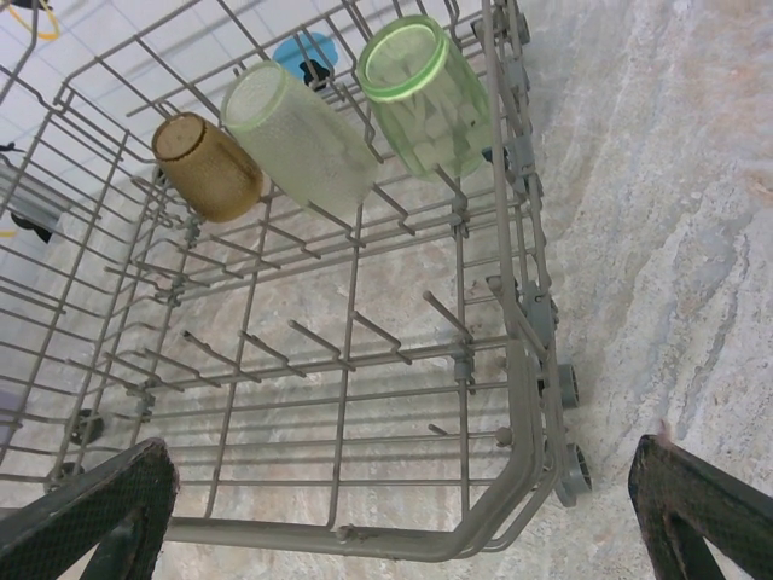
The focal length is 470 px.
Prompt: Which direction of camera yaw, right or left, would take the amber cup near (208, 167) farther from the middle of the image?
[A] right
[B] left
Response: [A]

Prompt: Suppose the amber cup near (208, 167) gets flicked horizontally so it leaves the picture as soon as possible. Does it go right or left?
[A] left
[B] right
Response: [A]

